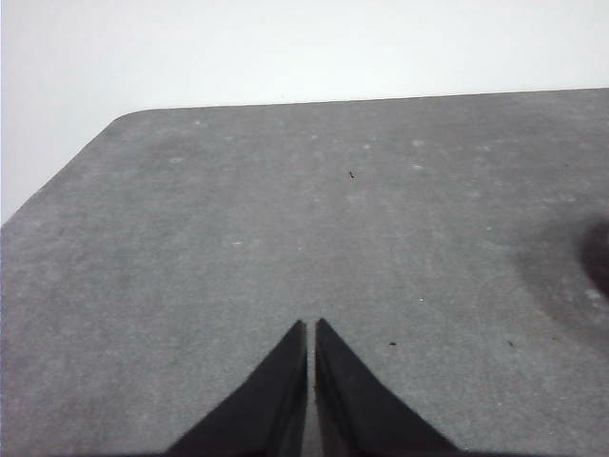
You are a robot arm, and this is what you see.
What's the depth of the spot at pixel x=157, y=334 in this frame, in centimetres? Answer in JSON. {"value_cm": 28.5}
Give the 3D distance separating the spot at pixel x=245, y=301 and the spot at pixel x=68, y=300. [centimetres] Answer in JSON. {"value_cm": 13.1}
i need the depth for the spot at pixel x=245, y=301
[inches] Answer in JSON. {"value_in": 12.2}
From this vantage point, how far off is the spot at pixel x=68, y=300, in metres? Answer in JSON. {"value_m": 0.317}
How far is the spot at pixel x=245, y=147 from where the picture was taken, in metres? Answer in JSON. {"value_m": 0.559}
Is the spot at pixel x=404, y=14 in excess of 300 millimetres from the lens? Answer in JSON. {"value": true}
